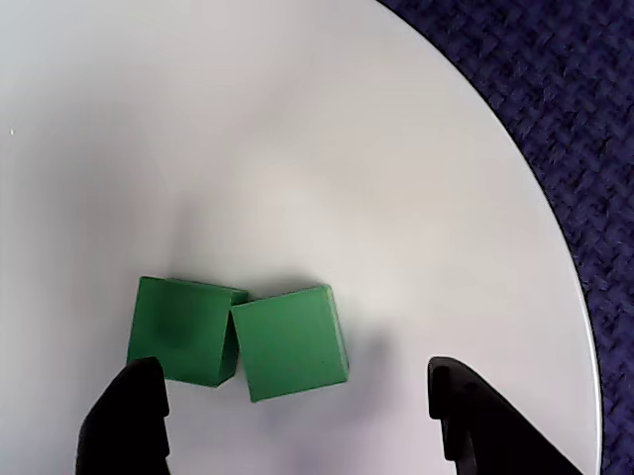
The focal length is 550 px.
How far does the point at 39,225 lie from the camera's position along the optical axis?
12.0 centimetres

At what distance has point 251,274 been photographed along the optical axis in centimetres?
12.3

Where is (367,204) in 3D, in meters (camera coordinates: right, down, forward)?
(0.002, -0.007, 0.119)

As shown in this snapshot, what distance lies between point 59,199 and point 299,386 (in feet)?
0.25

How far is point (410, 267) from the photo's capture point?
119 mm

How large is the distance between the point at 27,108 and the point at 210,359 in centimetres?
7.9

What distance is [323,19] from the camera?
107 mm

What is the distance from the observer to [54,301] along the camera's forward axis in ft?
0.40

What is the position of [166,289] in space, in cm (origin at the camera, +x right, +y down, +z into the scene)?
(-3.9, 1.1, 10.6)

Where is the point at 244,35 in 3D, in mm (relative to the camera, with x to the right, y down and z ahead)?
(-25, -44, 110)

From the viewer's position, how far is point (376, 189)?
0.12m

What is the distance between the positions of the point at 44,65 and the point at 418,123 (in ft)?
0.30

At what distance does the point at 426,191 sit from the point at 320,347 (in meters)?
0.04

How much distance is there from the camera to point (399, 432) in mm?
120

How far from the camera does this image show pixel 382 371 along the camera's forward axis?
0.403ft

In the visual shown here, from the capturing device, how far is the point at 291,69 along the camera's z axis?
11.3 cm
